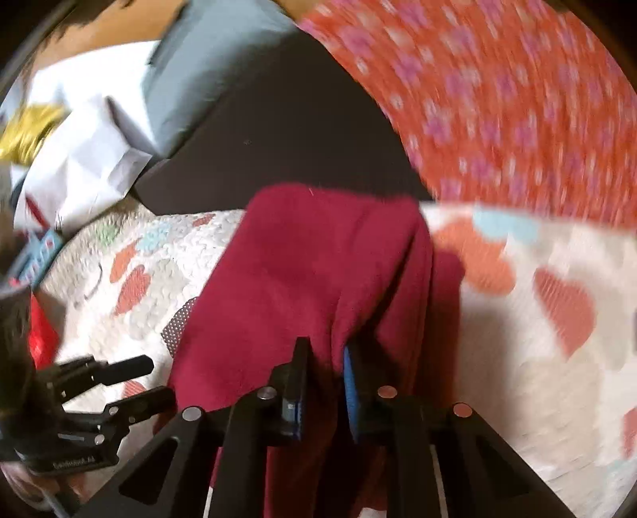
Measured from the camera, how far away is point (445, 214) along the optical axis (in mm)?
259

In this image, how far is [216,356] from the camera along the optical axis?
0.147 meters

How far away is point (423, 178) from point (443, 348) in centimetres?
20.7

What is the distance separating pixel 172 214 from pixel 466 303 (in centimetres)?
53.6

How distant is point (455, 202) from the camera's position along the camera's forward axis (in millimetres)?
271

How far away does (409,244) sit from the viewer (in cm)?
16.7

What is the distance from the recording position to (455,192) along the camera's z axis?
0.261 metres

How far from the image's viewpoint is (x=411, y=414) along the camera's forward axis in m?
0.064

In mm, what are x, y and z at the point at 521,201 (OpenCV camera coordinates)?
(263, -101, 226)

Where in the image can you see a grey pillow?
(207, 59)

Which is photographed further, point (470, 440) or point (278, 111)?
point (278, 111)

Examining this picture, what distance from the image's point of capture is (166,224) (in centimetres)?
40.3

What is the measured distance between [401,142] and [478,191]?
11.6cm

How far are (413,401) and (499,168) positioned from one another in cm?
28.8

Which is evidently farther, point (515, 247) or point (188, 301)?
point (188, 301)

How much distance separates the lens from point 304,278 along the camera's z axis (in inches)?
6.72

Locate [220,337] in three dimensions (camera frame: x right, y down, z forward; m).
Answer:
(-0.068, 0.040, 0.156)

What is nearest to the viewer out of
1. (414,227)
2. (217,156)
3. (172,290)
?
(414,227)
